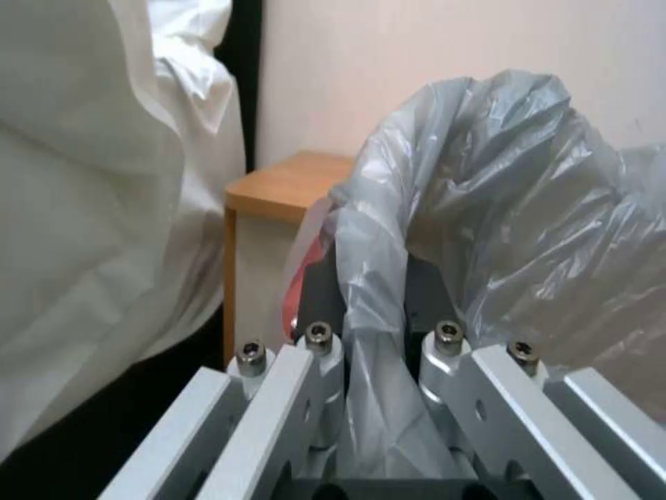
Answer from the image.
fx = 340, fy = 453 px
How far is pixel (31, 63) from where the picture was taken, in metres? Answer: Close to 0.134 m.
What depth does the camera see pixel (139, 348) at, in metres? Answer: Maybe 0.333 m.
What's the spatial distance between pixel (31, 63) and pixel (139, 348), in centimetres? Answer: About 24.8 cm.
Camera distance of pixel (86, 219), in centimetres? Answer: Close to 19.4 cm.
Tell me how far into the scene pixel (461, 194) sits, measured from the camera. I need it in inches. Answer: 6.0 in.
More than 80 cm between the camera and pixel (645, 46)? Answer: No.
